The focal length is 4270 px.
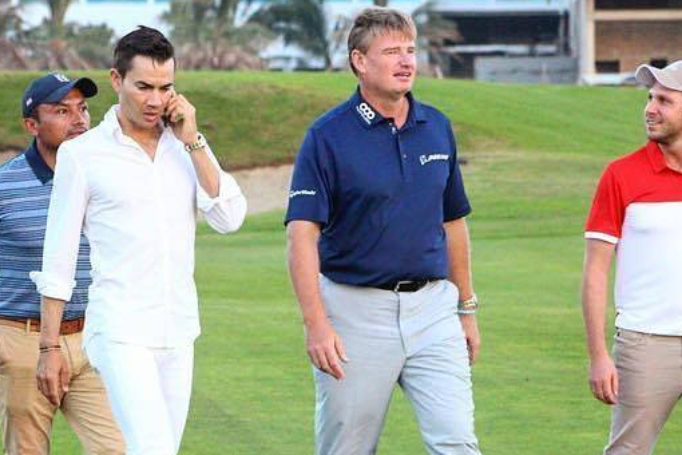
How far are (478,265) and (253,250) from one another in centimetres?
867

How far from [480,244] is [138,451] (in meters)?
47.7

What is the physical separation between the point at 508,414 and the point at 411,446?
154cm

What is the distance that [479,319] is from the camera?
38828 mm

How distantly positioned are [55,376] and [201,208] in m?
0.85

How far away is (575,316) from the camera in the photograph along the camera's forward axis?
1599 inches

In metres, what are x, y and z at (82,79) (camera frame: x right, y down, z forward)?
(-1.06, -0.61, 17.52)

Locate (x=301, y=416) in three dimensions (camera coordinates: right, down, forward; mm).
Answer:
(-283, 1361, 30736)

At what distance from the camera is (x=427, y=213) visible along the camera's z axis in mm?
16990

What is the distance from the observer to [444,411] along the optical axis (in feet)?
55.5

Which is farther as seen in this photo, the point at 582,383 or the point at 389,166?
the point at 582,383

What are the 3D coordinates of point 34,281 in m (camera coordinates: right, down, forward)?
(-1.24, 0.22, 17.30)

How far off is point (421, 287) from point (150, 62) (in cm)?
197

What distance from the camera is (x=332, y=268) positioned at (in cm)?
1719

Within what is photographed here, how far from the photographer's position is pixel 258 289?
48.1m

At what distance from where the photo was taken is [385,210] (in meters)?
16.9

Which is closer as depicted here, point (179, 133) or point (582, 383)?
point (179, 133)

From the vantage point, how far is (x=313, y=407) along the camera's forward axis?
31646 mm

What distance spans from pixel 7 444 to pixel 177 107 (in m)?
2.98

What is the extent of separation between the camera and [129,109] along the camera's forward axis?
51.6ft

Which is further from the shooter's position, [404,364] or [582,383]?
[582,383]
